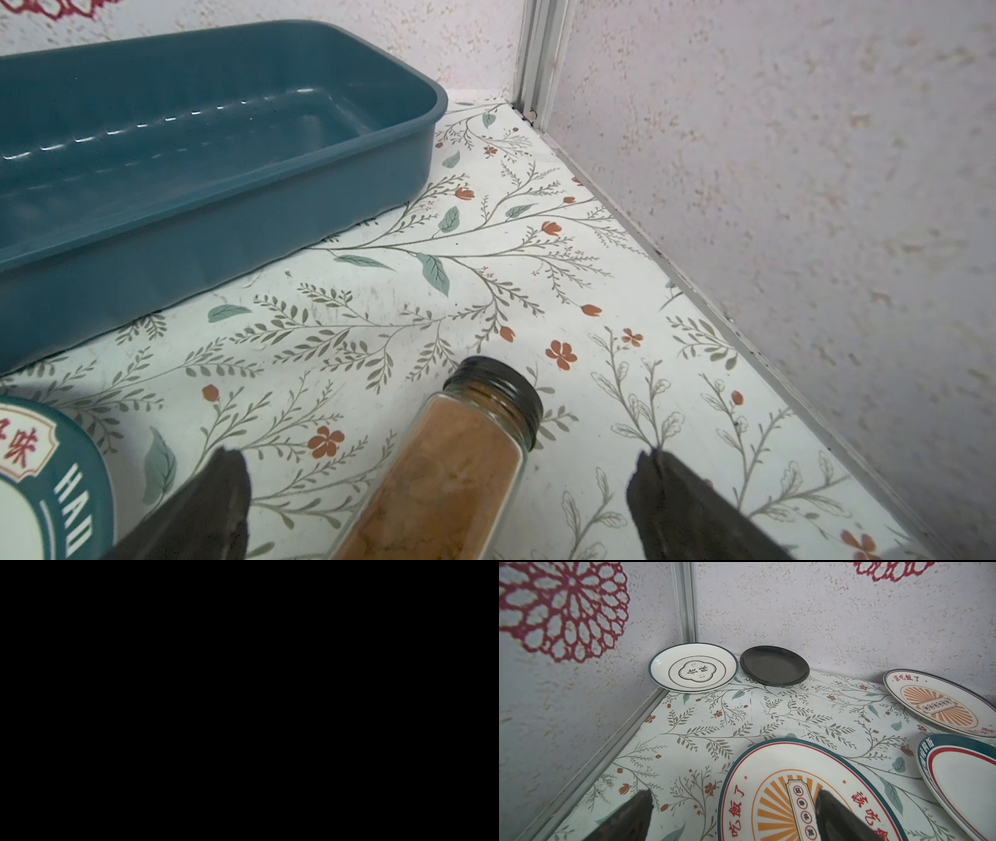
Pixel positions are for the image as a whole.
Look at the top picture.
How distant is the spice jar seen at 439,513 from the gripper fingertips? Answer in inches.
1.8 inches
